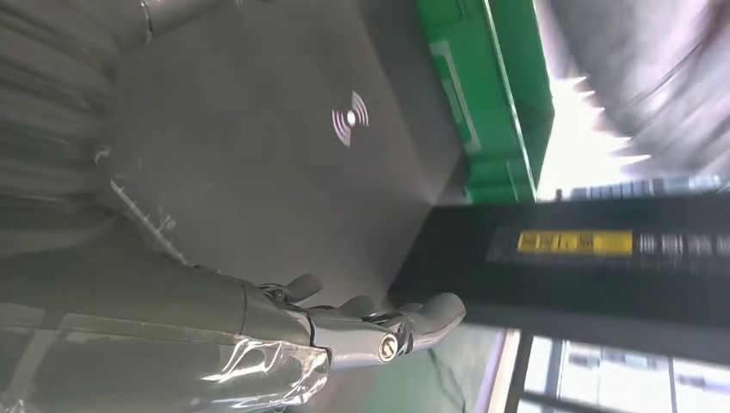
Which one's further back, the surface at <168, 184> or the surface at <510, 125>? Answer: the surface at <510, 125>
Length of the straight line joining the surface at <628, 339> and the surface at <510, 125>? Measure in mm. Answer: ~323 mm
Could you estimate how far the surface at <628, 339> is from the camera? Measure in mm. Answer: ~259 mm
how far is the surface at <403, 298> from the surface at <678, 325> in real life
Measure in mm. Answer: ~211 mm
From the camera, how far is the surface at <403, 298>? Measure in mm. Answer: ~368 mm
Depth to the surface at <678, 325>, please. Measure in mm. Answer: ~240 mm
